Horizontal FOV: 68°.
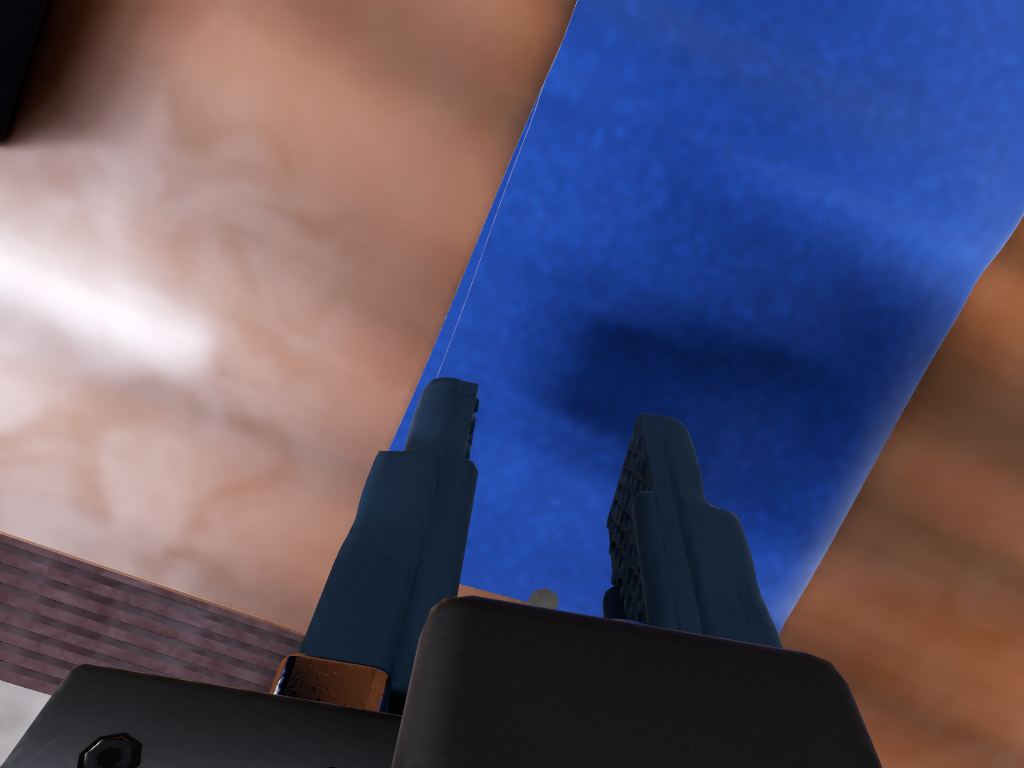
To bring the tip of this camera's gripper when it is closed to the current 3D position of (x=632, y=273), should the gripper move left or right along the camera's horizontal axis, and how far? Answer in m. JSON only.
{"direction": "right", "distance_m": 0.026}

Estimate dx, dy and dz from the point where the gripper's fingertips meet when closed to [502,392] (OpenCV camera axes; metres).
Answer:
(-0.010, -0.012, 0.056)

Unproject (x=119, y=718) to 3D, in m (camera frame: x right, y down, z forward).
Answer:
(-0.034, 0.029, 0.065)

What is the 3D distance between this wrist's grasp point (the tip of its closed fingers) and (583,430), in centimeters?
6.3

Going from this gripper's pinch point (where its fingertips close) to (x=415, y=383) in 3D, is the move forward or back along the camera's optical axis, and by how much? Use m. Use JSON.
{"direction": "forward", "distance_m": 0.054}

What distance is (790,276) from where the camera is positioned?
0.701 feet

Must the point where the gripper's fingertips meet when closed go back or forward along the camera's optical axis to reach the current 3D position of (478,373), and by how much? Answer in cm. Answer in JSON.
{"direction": "forward", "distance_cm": 5.3}

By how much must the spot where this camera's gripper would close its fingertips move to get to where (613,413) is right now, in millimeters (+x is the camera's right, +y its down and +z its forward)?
(22, -6, 61)

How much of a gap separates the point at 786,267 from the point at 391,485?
0.145m

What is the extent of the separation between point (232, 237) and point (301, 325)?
0.029 meters

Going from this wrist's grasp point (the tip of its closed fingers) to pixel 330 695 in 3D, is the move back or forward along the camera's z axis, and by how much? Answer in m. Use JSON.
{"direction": "back", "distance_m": 0.078}

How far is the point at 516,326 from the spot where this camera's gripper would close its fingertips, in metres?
0.060

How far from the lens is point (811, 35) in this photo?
198mm

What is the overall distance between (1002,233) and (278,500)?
8.66 inches

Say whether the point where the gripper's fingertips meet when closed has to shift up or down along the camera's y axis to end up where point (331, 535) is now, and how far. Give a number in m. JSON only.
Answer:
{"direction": "down", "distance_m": 0.030}

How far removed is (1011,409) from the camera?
9.26 inches

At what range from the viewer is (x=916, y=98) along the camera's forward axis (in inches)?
8.04

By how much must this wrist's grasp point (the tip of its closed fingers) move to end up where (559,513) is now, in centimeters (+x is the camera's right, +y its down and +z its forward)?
(0.7, 2.4, 6.7)

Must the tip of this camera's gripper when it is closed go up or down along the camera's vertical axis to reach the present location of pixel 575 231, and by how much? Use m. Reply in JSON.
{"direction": "up", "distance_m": 0.056}

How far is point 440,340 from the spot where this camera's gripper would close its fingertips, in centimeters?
6.3
